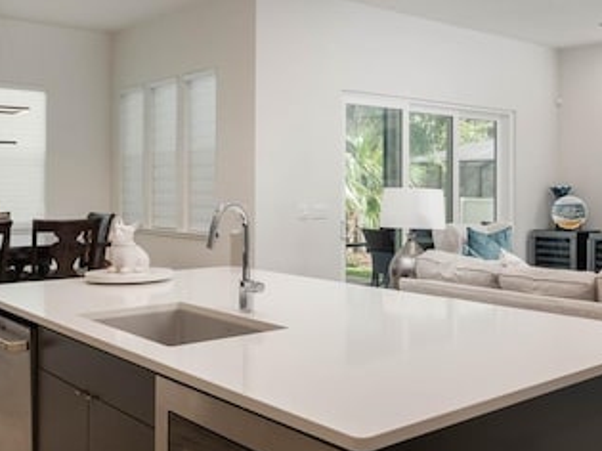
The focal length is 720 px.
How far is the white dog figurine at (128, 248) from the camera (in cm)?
289.5
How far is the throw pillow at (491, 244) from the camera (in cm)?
523.4
